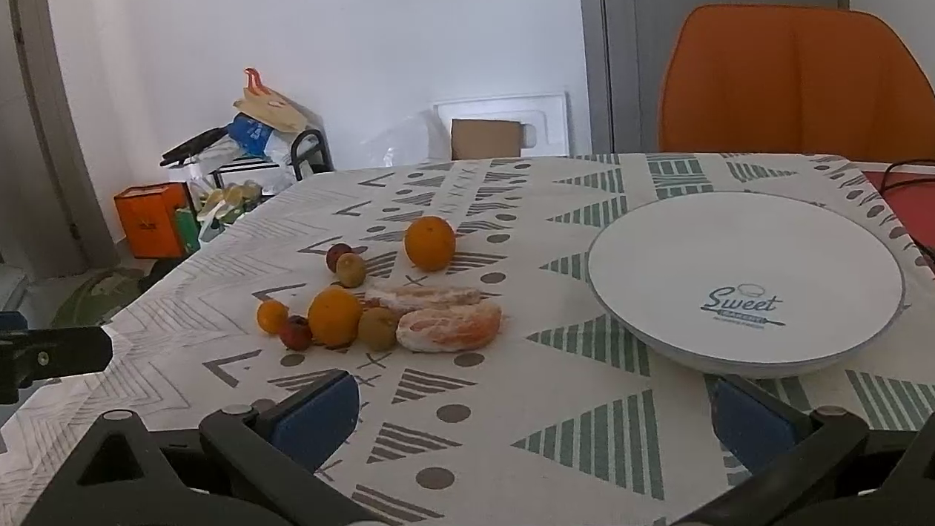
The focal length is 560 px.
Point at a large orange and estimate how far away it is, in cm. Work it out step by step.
Position in the image: (429, 242)
Edge pixels: (429, 216), (429, 273)
Size in the image = 273 - 216 = 57 px
Real size ≈ 4.5 cm
Depth = focal length × real size / size in the image = 560 × 4.5 / 57 = 44.2 cm
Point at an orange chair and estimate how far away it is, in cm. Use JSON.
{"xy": [802, 81], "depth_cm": 79.6}
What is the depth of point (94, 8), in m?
1.879
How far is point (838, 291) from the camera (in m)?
0.328
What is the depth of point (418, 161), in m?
1.771
